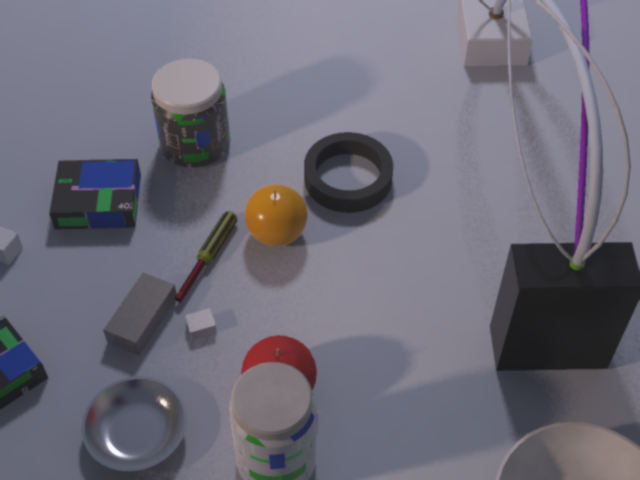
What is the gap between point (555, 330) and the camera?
92.8 centimetres

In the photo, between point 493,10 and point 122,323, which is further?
point 493,10

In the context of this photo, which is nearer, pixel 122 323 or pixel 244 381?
pixel 244 381

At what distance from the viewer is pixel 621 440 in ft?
2.969

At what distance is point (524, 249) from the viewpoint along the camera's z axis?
0.900 metres

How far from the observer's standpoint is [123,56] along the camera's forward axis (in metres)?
1.267

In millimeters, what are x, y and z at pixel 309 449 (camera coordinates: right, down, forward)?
(-9, 184, 867)

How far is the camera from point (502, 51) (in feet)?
4.057

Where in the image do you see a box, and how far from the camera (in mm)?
(95,194), 1089 mm

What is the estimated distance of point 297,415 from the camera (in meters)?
0.820

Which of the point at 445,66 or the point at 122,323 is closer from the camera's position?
the point at 122,323

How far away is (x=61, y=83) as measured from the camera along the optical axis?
1.237 metres

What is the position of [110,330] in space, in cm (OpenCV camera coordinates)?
(-20.9, 9.0, 98.8)

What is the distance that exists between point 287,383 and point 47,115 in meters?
0.548

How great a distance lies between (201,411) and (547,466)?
332 mm

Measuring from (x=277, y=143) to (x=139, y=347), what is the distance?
0.318 metres

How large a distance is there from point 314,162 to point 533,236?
0.848 feet

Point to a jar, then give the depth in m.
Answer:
[273,423], 0.816 m

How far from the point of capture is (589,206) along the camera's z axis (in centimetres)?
84.8
